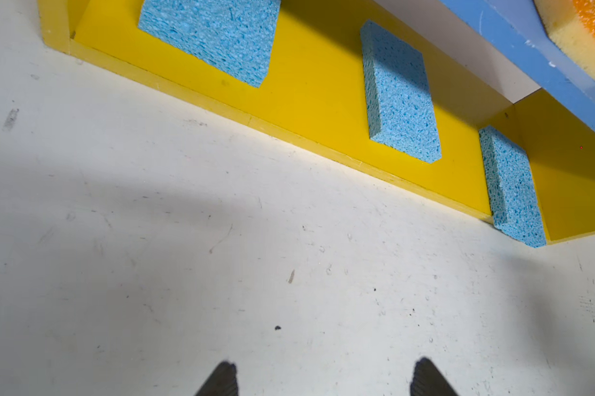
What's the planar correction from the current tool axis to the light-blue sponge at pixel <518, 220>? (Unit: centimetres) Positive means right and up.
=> +20.3, -9.5
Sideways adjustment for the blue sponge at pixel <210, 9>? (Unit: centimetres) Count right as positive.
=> -7.0
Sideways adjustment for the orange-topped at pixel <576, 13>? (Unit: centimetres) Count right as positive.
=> +13.0
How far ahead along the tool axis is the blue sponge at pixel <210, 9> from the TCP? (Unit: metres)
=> 0.167
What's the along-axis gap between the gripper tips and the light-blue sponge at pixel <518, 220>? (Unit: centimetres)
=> 22.7
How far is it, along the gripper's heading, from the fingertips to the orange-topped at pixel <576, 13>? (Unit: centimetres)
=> 12.5
